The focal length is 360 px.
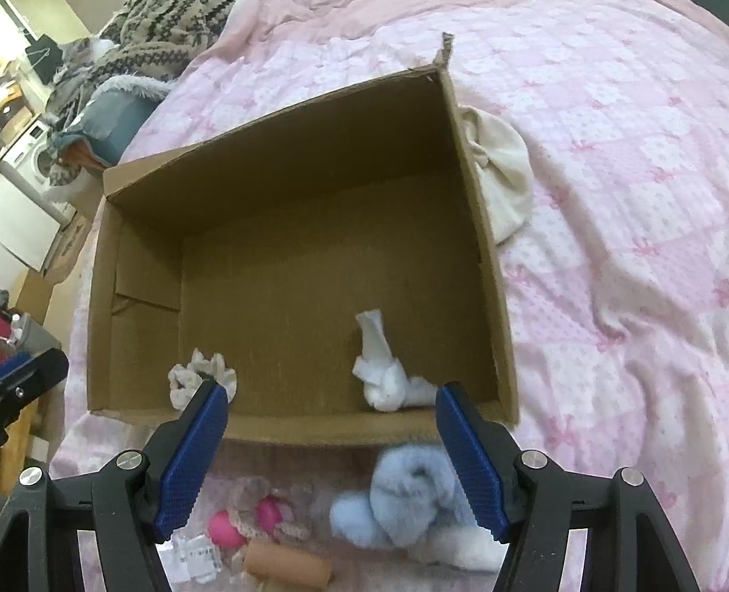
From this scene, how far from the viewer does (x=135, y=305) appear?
272 millimetres

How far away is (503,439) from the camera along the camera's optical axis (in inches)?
3.35

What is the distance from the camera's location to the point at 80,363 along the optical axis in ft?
1.192

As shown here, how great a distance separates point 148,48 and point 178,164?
2.145 ft

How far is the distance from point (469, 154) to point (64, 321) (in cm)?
204.1

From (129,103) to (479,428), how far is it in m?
0.771

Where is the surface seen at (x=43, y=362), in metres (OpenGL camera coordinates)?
(-0.168, -0.036, -0.134)

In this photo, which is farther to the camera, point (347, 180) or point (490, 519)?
point (347, 180)

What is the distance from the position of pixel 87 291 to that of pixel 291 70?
570mm

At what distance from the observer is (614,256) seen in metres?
0.230

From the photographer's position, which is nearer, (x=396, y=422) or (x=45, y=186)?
(x=396, y=422)

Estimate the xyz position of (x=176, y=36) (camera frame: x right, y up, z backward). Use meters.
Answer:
(-0.435, 0.629, -0.621)

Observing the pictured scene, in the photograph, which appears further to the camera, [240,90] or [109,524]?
[240,90]

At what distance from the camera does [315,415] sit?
9.72 inches

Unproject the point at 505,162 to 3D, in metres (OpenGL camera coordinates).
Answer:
(0.123, 0.114, -0.283)

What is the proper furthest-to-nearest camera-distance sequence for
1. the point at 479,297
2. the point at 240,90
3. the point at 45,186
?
the point at 45,186 > the point at 240,90 > the point at 479,297

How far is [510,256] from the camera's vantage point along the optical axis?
0.900 ft

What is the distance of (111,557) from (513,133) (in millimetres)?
364

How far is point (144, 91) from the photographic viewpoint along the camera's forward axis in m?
0.554

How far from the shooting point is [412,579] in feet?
0.537

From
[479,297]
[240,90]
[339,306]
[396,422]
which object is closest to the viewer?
[396,422]

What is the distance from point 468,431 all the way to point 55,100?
4.013ft

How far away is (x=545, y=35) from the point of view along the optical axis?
0.449 meters
